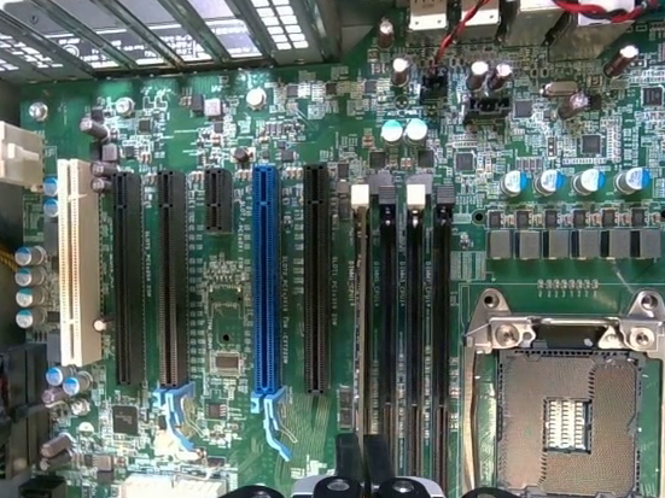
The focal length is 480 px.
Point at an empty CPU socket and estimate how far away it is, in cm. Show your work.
Pixel: (565, 422)
Edges: (499, 423), (636, 428)
Span in pixels = √((636 - 499)² + (428 - 423)²) = 137 px
Real span ≈ 5.0 cm
Depth = focal length · real span / span in pixels = 480 · 5.0 / 137 = 17.5 cm
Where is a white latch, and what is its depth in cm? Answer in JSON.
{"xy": [361, 195], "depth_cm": 17.7}
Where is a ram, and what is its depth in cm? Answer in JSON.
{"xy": [361, 324], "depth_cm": 18.7}
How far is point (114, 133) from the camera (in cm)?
20.5
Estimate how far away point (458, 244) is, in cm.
18.6
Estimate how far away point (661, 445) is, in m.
0.176
